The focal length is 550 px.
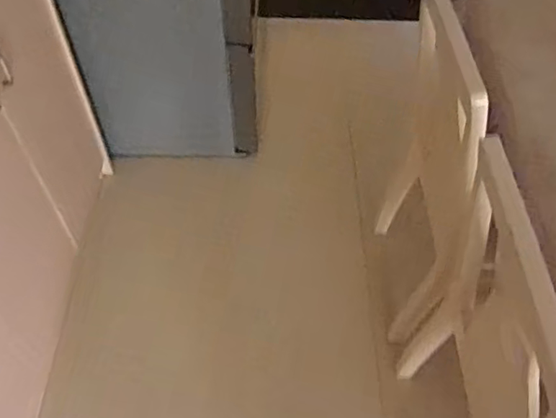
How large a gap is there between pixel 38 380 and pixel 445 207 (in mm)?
1066

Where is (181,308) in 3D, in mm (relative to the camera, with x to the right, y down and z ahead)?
(-284, 295, 1719)

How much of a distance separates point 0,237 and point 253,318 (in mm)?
738

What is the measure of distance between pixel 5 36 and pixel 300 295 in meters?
1.05

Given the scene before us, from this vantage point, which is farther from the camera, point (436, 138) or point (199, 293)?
point (199, 293)

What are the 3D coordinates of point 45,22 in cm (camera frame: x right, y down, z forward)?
(-53.2, -43.4, 129.5)

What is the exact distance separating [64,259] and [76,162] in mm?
283

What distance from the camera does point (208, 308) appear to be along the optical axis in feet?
5.68

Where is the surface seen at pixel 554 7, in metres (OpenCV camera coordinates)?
(0.606, -0.441, 1.128)

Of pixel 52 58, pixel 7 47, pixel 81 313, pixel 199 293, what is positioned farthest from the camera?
pixel 199 293

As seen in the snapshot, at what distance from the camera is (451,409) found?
141.1 centimetres

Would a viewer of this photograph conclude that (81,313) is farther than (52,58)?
Yes

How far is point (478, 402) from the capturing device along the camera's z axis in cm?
107.4

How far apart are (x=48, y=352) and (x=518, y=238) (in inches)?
48.90

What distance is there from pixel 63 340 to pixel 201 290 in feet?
1.36

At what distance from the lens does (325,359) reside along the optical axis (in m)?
1.55

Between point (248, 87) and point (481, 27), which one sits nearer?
point (481, 27)

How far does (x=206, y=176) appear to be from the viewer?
1.88m

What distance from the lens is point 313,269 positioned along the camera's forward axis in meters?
1.84

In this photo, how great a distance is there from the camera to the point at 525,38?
1164 millimetres

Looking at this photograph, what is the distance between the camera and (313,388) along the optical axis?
1523 millimetres

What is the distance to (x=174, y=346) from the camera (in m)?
1.64

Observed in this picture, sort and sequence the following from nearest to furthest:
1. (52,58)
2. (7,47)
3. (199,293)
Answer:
(7,47), (52,58), (199,293)
